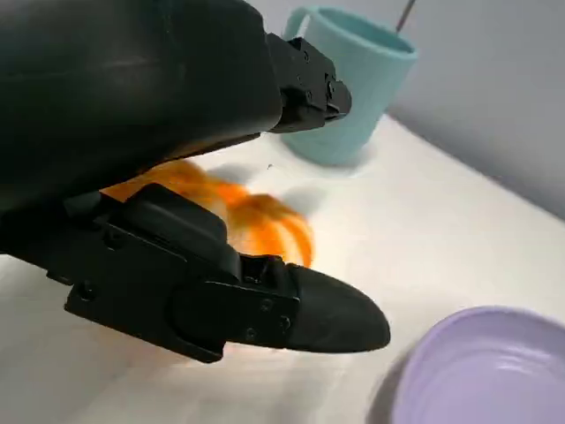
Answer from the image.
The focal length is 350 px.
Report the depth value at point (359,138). 0.268 m
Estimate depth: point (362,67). 0.218 m
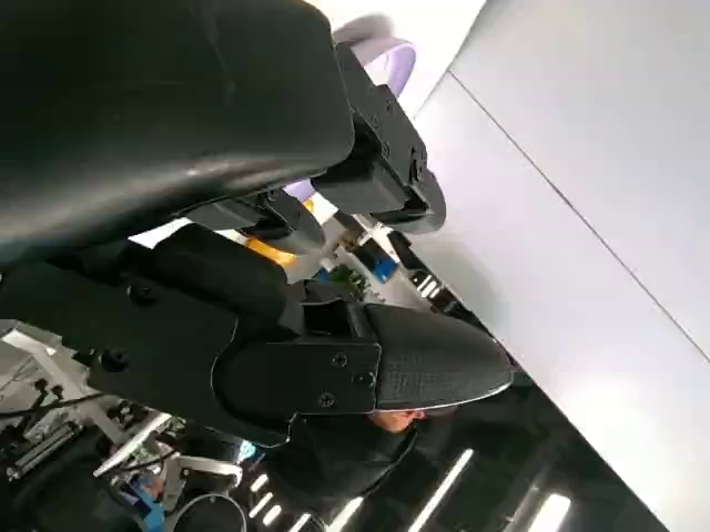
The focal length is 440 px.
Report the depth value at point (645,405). 0.719 m
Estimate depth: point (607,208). 0.563 m
